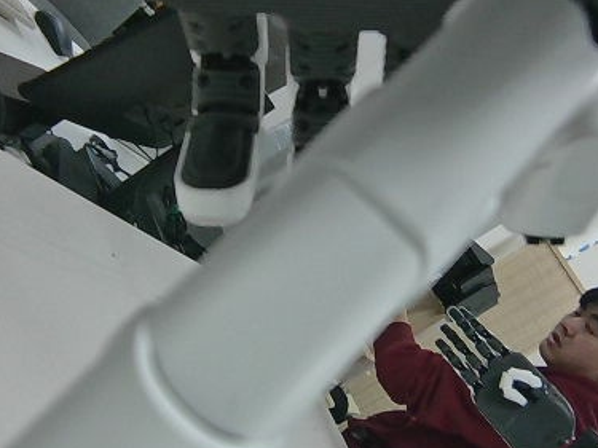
Prompt: I need to know: is point [134, 70] nearer the camera than point [437, 415] is?
Response: Yes

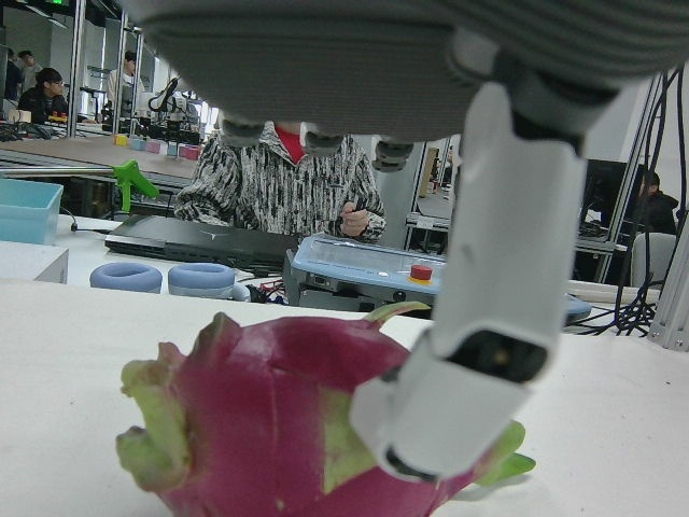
Prompt: I need to know: is point [470, 388] nearer the camera than point [233, 137] is?
Response: Yes

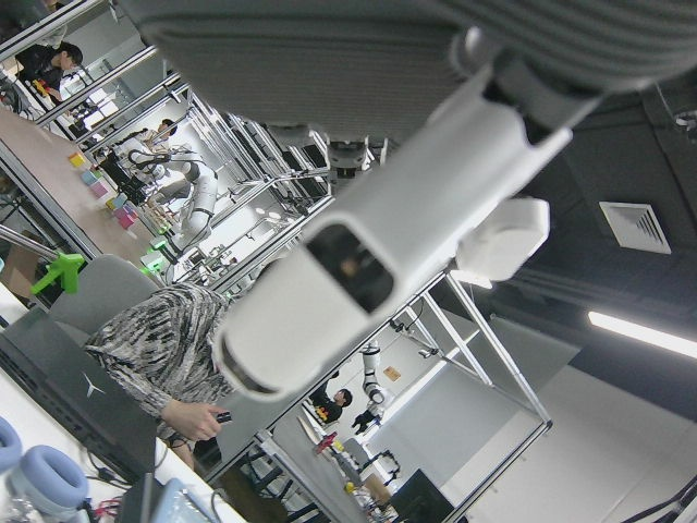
Prompt: I need to know: is point [123, 314] nearer the camera than point [395, 236] is?
Response: No

